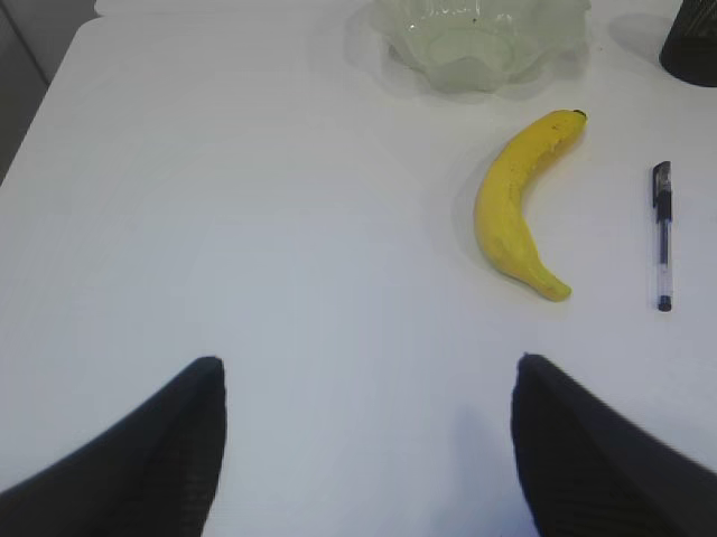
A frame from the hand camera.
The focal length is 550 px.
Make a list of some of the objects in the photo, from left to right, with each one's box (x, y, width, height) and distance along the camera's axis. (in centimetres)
1. pale green bowl: [373, 0, 217, 92]; 60.3 cm
2. yellow banana: [474, 111, 113, 190]; 39.8 cm
3. black pen: [652, 161, 21, 151]; 45.6 cm
4. black cup: [660, 0, 57, 87]; 54.2 cm

